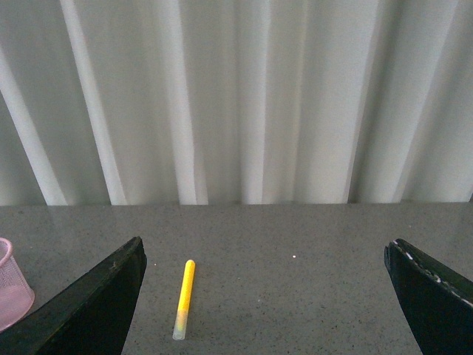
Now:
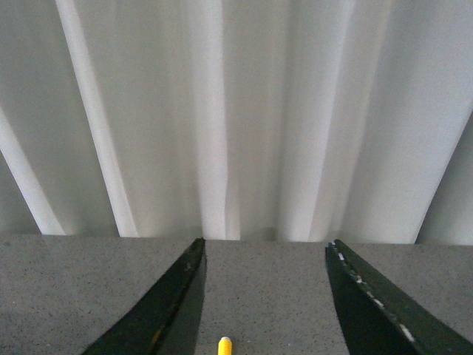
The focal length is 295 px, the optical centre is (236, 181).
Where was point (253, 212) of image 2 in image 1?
[219, 183]
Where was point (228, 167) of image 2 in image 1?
[194, 141]
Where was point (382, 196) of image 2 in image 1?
[316, 164]
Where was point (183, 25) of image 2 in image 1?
[157, 36]
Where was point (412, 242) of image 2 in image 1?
[345, 202]
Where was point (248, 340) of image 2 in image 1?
[208, 263]
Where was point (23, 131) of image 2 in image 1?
[38, 117]
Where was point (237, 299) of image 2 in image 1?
[202, 240]
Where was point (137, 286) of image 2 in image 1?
[126, 235]
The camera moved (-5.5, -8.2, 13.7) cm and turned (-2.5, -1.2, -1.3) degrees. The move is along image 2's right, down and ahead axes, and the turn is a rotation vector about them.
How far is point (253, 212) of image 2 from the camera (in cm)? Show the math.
In image 1: (219, 183)
Lens distortion: small
With the camera's turn undone = (219, 183) rotated by (2.5, 1.2, 1.3) degrees = (225, 170)
Disparity in y = 170 - 212 = -42 px
Pixels from centre = 170 - 181 = -11 px
Depth = (focal length * move down - pixels from centre * move ahead) / disparity = (295 * (-8.2) - (-11) * 13.7) / (-42) = (-2419 - (-150.7)) / (-42) = -2268.3 / (-42) = 54.0 cm
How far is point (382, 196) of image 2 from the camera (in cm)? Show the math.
In image 1: (316, 164)
Lens distortion: small
With the camera's turn undone = (316, 164) rotated by (2.5, 1.2, 1.3) degrees = (323, 153)
Disparity in x = 323 - 382 = -59 px
Pixels from centre = 323 - 236 = 87 px
Depth = (focal length * move right - pixels from centre * move ahead) / disparity = (295 * (-5.5) - 87 * 13.7) / (-59) = (-1622.5 - 1191.9) / (-59) = -2814.4 / (-59) = 47.7 cm
